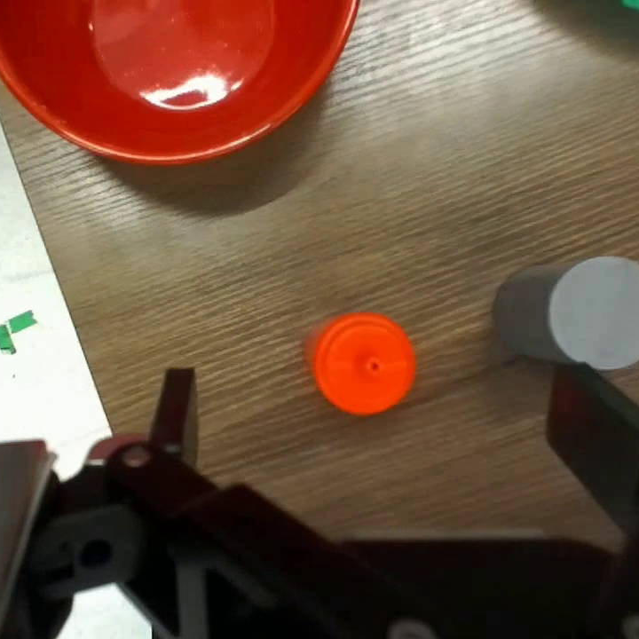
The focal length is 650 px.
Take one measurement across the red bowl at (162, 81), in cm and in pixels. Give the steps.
Actual span ≈ 12.9 cm
Opposite edges: (4, 82), (322, 82)
Apparent span = 322 - 4 = 318 px
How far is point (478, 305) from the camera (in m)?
0.313
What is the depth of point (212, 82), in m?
0.311
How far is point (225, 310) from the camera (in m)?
0.315
